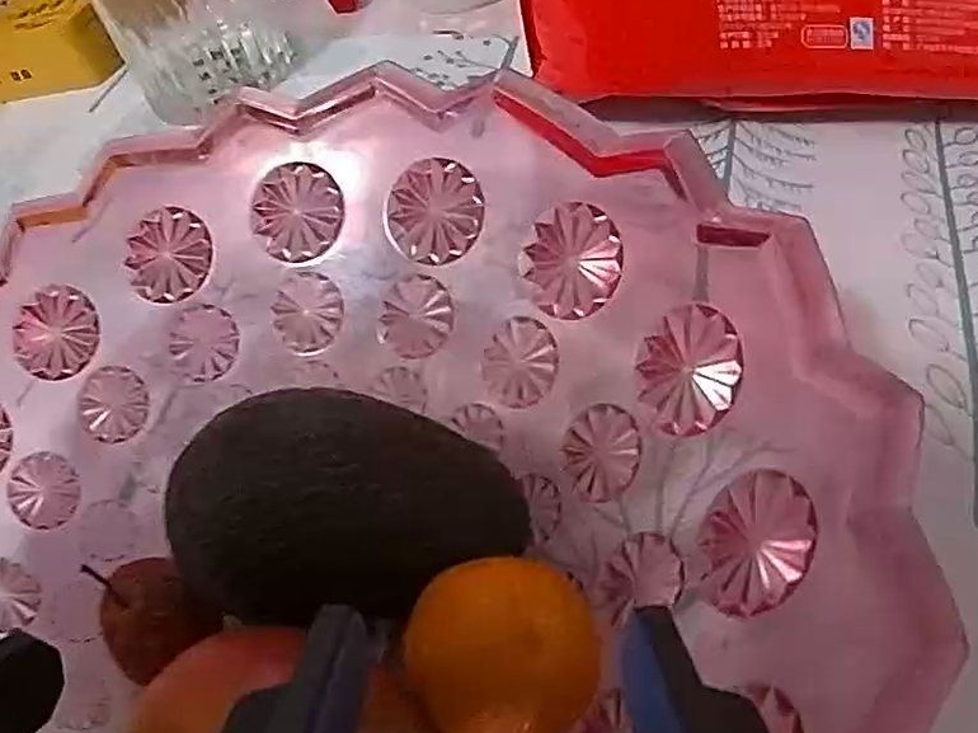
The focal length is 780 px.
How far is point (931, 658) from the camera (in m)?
0.102
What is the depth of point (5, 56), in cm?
37.5
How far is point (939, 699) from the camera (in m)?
0.100
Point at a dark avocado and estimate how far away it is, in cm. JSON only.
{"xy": [301, 498], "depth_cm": 15.4}
